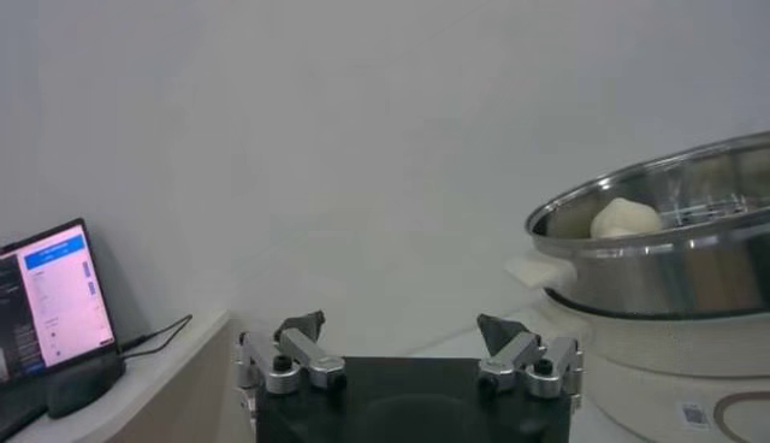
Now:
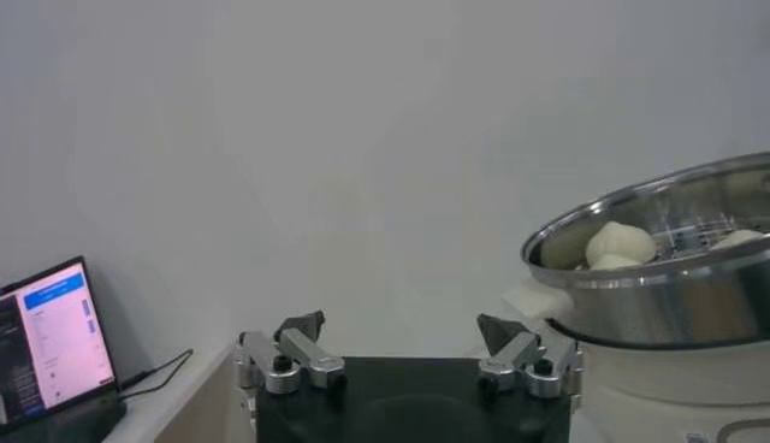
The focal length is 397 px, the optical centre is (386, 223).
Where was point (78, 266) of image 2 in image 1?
[79, 228]
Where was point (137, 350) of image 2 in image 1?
[137, 312]
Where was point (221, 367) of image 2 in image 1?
[220, 334]
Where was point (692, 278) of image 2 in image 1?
[698, 248]
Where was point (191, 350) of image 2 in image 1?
[190, 316]
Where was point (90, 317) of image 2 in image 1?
[91, 278]
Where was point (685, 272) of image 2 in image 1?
[691, 241]
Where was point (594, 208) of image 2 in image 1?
[603, 184]
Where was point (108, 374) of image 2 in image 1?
[108, 336]
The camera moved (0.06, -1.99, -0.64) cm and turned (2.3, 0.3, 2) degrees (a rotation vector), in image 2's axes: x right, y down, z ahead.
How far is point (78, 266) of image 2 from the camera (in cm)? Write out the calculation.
Match in image 1: (79, 228)
Lens distortion: small
Without the rotation = (79, 228) rotated by (-2.3, -0.3, -2) degrees = (76, 255)
Disparity in y = 255 - 266 = -11 px
Pixels from centre = 255 - 223 = 32 px
Depth = (focal length × move down - pixels from centre × move ahead) / disparity = (397 × (-1.99) - 32 × (-0.64)) / (-11) = (-790.03 - (-20.48)) / (-11) = -769.55 / (-11) = 70.0 cm
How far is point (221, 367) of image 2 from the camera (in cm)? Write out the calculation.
Match in image 1: (220, 334)
Lens distortion: small
Without the rotation = (220, 334) rotated by (-2.3, -0.3, -2) degrees = (220, 358)
Disparity in y = 358 - 367 = -9 px, too small to triangulate
Estimated depth ≈ 73.7 cm
